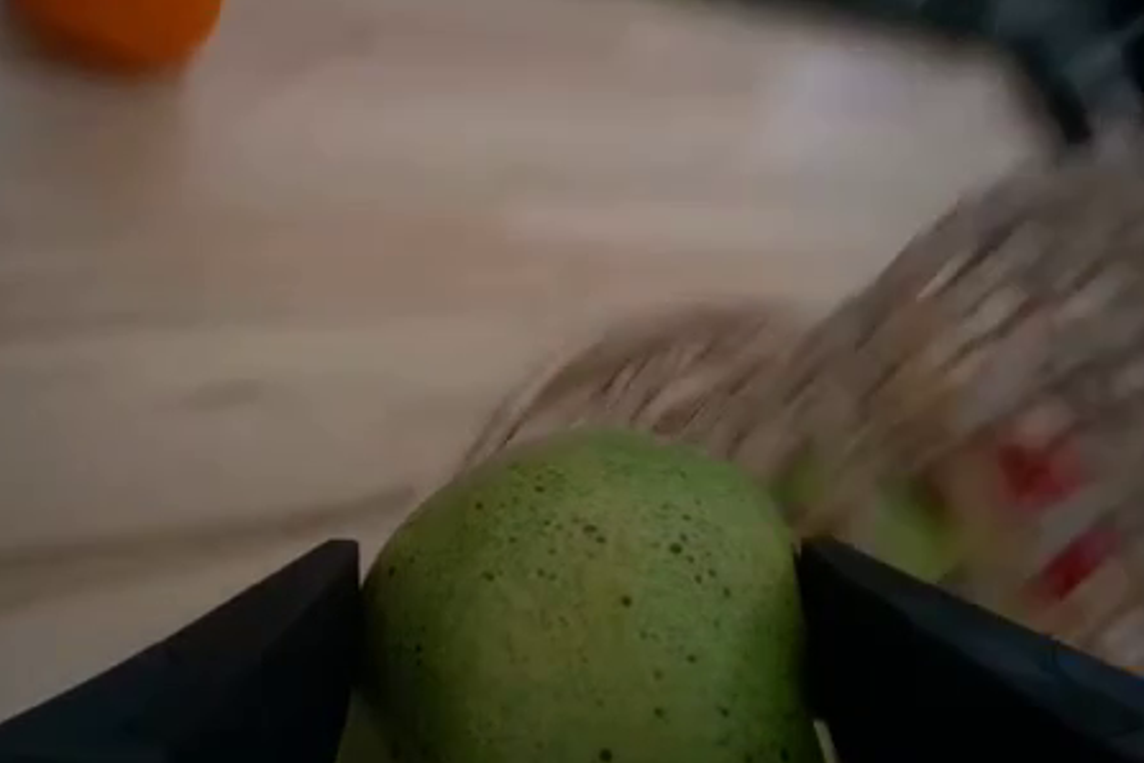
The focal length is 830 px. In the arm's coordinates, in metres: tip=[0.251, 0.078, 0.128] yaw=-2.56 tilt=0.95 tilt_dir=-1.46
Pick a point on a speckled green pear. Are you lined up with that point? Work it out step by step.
Speckled green pear: pixel (584, 661)
Going straight down, the gripper lands at: (590, 583)
Offset right in the picture ≈ -0.014 m
Offset up in the picture ≈ -0.015 m
Picture right, in the arm's axes = (cos(yaw), sin(yaw)) = (cos(-2.56), sin(-2.56)) = (-0.836, -0.549)
Picture up, in the arm's axes = (-sin(yaw), cos(yaw)) = (0.549, -0.836)
Move = offset right × picture right + offset up × picture up = -0.014 × (-0.836, -0.549) + (-0.015) × (0.549, -0.836) = (0.003, 0.020) m
New position = tip + move = (0.251, 0.078) + (0.003, 0.020) = (0.254, 0.098) m
Length of the move = √(0.003² + 0.020²) = 0.02022 m
Lined up (within 0.02 m)? 0.02022 ≥ 0.02, so no
